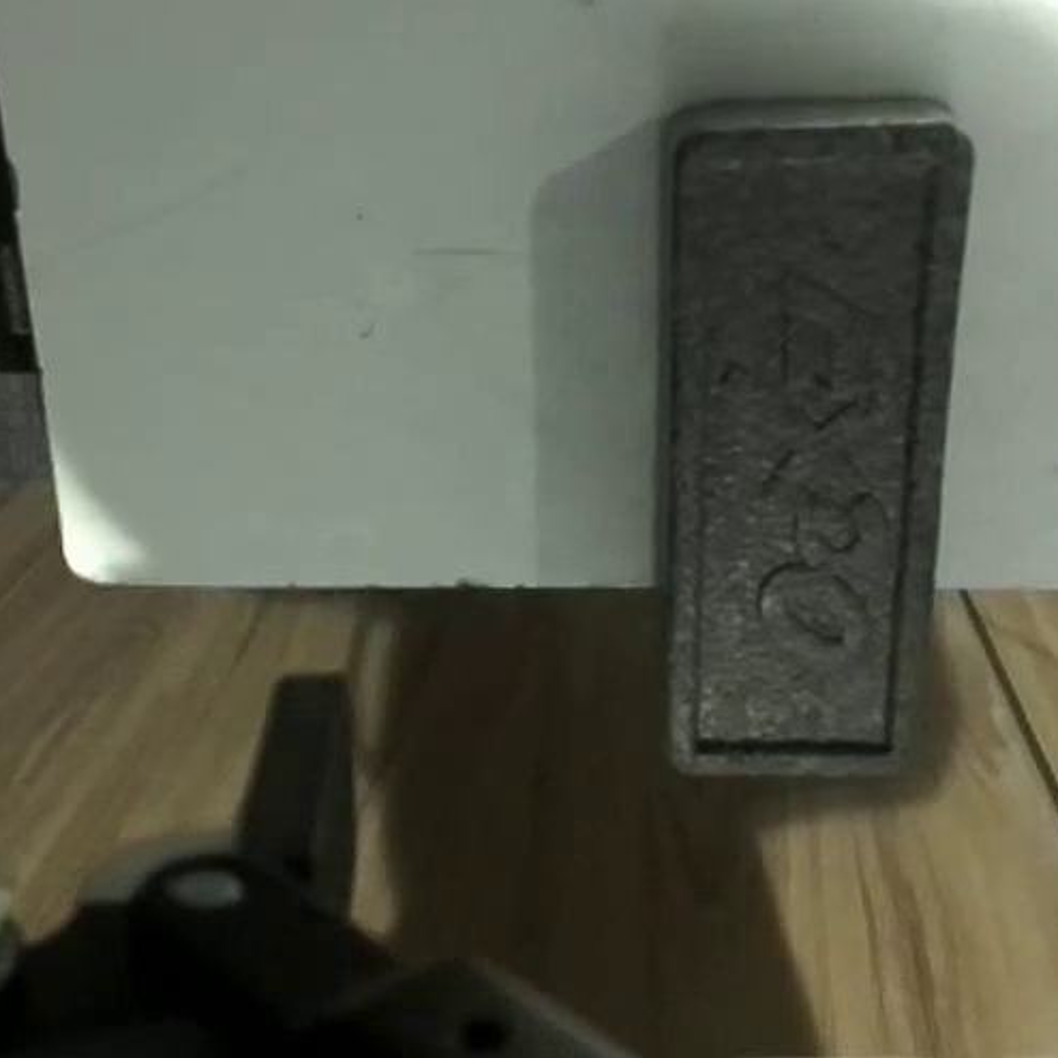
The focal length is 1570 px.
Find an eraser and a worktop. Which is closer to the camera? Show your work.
Eraser: pixel (817, 437), depth ≈ 28.1 cm
Worktop: pixel (108, 735), depth ≈ 84.9 cm
Depths: 28.1 < 84.9
Closer: eraser
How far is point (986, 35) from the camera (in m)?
0.274
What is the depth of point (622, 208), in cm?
29.3
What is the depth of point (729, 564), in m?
0.294
